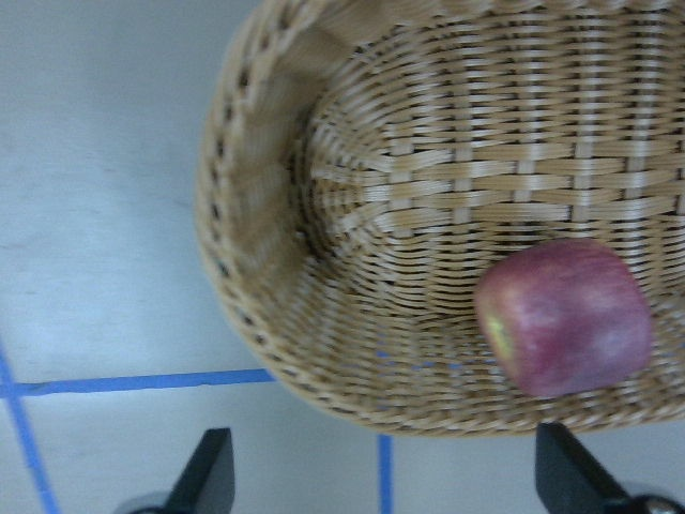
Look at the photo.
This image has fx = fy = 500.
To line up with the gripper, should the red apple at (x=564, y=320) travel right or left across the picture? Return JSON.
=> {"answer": "left"}
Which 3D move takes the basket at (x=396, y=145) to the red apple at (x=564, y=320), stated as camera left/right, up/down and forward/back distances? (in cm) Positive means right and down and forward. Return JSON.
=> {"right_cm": 7.3, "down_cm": 8.6, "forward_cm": -2.9}
